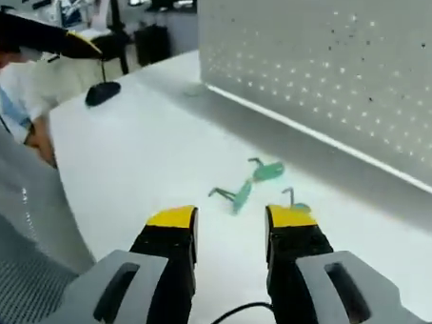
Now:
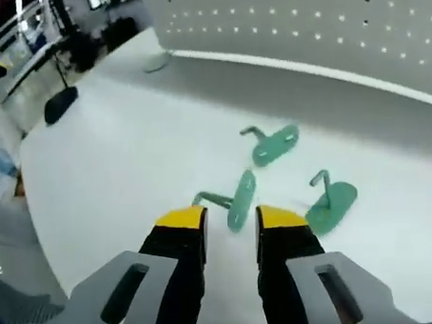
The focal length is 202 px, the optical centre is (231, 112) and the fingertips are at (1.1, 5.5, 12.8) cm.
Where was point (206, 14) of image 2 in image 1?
[244, 70]
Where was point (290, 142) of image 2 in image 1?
[278, 173]
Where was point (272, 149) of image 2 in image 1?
[266, 174]
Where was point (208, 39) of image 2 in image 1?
[240, 87]
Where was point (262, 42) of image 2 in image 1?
[276, 102]
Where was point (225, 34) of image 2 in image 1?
[252, 89]
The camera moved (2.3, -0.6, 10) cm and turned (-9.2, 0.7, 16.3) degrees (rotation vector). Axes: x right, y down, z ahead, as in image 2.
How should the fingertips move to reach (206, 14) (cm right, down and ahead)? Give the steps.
Same point in image 1: (244, 70)
Lens distortion: too large to triangulate
Depth ≈ 24.7 cm
Right of the camera ≈ -3.3 cm
Down from the camera ≈ -13.2 cm
Offset = (right, down, depth) - fingertips = (-3.3, -13.2, 24.7) - (1.1, 5.5, 12.8) = (-4.4, -18.7, 11.9) cm
Is that point where the fingertips would close? no
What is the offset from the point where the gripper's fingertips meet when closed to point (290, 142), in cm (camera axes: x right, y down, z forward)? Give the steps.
Same point in image 1: (278, 173)
Lens distortion: too large to triangulate
Depth ≈ 15.8 cm
Right of the camera ≈ 4.8 cm
Down from the camera ≈ 2.4 cm
Offset = (right, down, depth) - fingertips = (4.8, 2.4, 15.8) - (1.1, 5.5, 12.8) = (3.7, -3.1, 3.0) cm
Is that point where the fingertips would close? no
